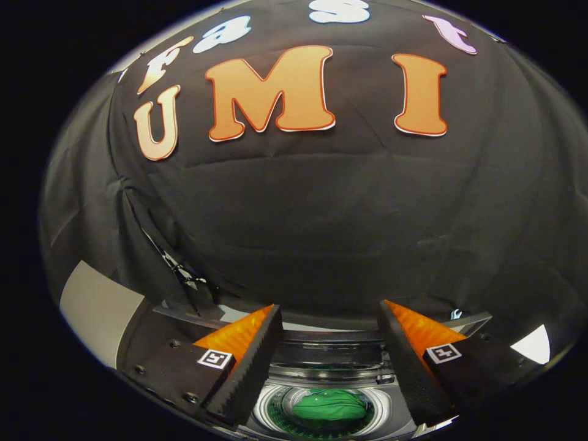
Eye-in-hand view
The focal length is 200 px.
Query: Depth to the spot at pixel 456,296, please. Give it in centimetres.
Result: Approx. 68.6cm
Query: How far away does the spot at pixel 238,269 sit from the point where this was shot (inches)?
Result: Approx. 35.8in
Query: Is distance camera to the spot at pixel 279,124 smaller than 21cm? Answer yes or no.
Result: No
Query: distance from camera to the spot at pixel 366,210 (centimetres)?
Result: Approx. 59.3cm
